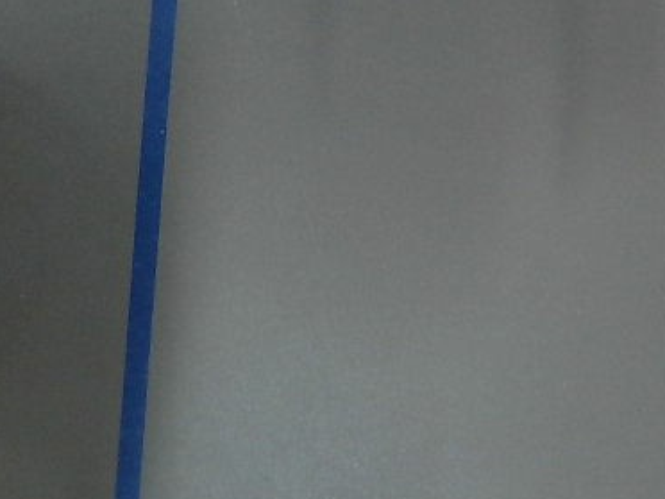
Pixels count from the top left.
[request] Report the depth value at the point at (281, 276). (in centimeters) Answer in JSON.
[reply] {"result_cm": 34.4}
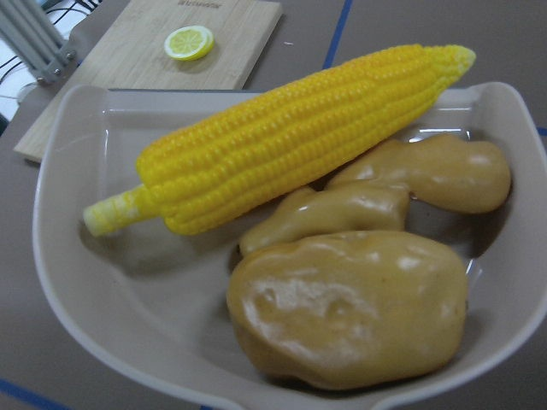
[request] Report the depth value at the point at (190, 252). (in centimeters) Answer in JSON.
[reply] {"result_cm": 21.8}
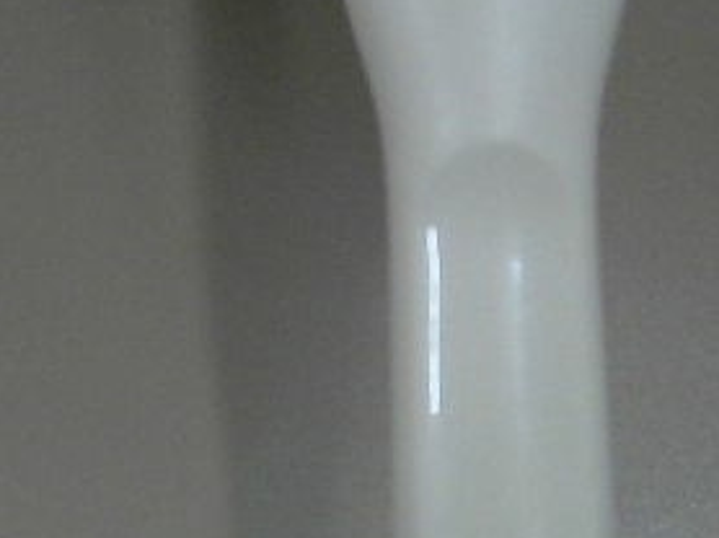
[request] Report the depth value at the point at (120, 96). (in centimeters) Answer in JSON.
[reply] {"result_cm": 26.0}
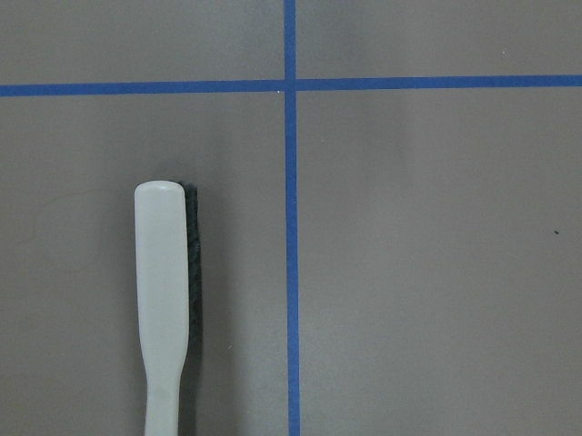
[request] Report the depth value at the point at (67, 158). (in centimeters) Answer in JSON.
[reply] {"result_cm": 37.4}
